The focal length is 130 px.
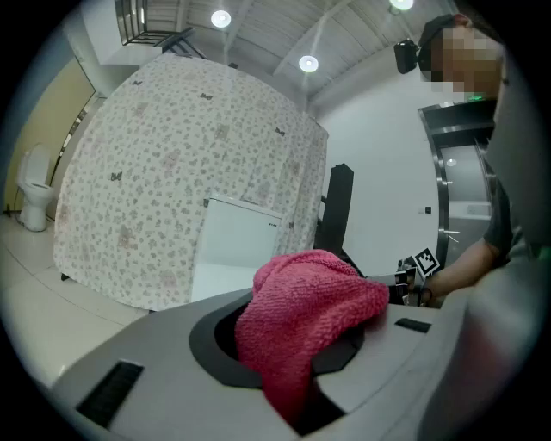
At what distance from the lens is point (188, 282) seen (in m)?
0.615

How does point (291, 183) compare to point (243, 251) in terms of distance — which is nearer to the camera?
point (243, 251)

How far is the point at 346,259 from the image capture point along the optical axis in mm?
1981

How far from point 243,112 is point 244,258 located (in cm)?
97.3

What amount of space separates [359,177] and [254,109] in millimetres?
2110

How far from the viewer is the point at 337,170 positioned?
1.051 meters

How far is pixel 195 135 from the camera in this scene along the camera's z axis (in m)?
0.622

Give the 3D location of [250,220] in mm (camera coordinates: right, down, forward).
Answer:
(-114, 3, 566)

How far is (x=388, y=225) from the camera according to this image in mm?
1586

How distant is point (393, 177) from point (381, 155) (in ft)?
1.593

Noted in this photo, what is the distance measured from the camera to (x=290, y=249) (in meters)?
1.009

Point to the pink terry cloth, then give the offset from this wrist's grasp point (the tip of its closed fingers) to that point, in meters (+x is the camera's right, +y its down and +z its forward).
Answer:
(306, 314), offset (0.008, -0.002, -0.050)

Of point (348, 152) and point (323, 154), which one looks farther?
point (348, 152)

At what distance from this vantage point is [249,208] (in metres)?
0.565

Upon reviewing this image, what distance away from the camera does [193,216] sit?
0.636 m

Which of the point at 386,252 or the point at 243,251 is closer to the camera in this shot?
the point at 243,251

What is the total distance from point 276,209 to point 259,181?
22.9 cm

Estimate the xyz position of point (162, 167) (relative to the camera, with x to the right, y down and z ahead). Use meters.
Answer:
(-0.612, -0.281, 0.541)
